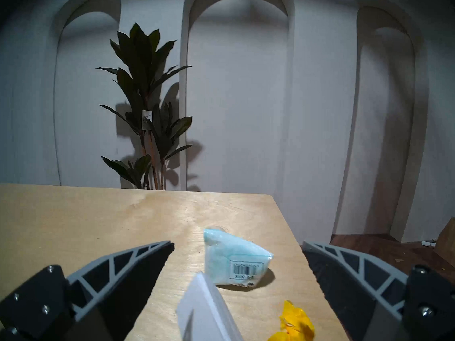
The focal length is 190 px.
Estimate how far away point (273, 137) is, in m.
1.599
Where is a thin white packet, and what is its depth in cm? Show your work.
Pixel: (236, 261)
Edge pixels: (205, 252), (264, 275)
Size in pixels = sqrt((264 - 205)**2 + (275 - 252)**2) = 63 px
Physical size ~ 7.3 cm
Distance = focal length * physical size / size in pixels = 190 * 7.3 / 63 = 22.0 cm
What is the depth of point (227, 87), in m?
1.508
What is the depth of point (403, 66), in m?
1.432
